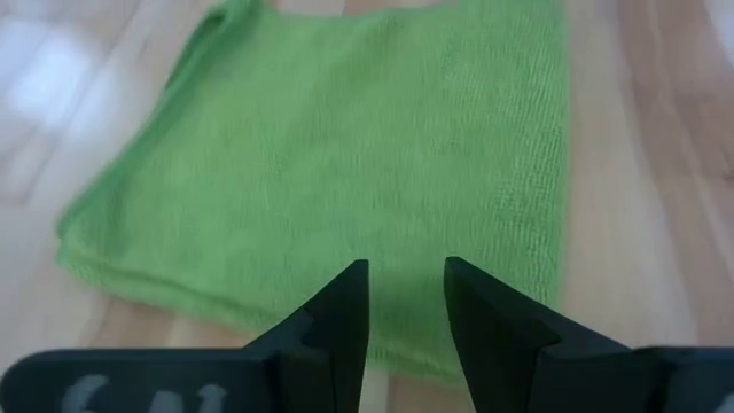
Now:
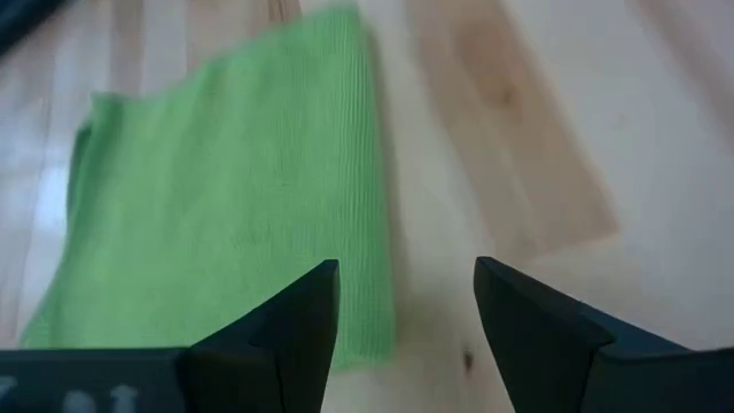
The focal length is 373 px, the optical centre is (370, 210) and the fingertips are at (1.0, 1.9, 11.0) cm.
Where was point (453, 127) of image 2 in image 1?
[662, 183]
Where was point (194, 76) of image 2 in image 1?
[357, 18]
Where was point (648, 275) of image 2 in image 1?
out of view
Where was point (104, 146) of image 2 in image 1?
[224, 40]
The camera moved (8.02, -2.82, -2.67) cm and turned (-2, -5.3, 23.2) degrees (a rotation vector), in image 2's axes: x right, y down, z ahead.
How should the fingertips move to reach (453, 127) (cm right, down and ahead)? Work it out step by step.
Same point in image 1: (662, 183)
Lens distortion: small
With the camera's turn undone = (662, 183) rotated by (2, 5.3, -23.2) degrees = (683, 37)
Shift in x = 683 - 453 = 230 px
Pixels from centre = 683 - 370 = 313 px
Depth = (focal length * move right - pixels from centre * move ahead) / shift = (373 * 8.02 - 313 * (-2.67)) / 230 = (2991.46 - (-835.71)) / 230 = 3827.17 / 230 = 16.6 cm
Right of the camera = (x - centre x) * depth / focal length = (453 - 370) * 16.6 / 373 = 3.7 cm
Down from the camera = (y - centre y) * depth / focal length = (127 - 210) * 16.6 / 373 = -3.7 cm
From the fingertips = (right, down, depth) - fingertips = (3.7, -3.7, 16.6) - (1.0, 1.9, 11.0) = (2.7, -5.6, 5.6) cm
If I closed now, would that point be between the fingertips? no
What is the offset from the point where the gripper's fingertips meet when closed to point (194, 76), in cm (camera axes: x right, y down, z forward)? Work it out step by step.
Same point in image 1: (357, 18)
Lens distortion: small
With the camera's turn undone = (357, 18) rotated by (2, 5.3, -23.2) degrees = (313, 17)
Shift in x = 313 - 194 = 119 px
Pixels from centre = 313 - 370 = -57 px
Depth = (focal length * move right - pixels from centre * move ahead) / shift = (373 * 8.02 - (-57) * (-2.67)) / 119 = (2991.46 - 152.19) / 119 = 2839.27 / 119 = 23.9 cm
Right of the camera: about -11.4 cm
Down from the camera: about -8.7 cm
From the fingertips = (right, down, depth) - fingertips = (-11.4, -8.7, 23.9) - (1.0, 1.9, 11.0) = (-12.4, -10.6, 12.9) cm
If I closed now, would that point be between the fingertips? no
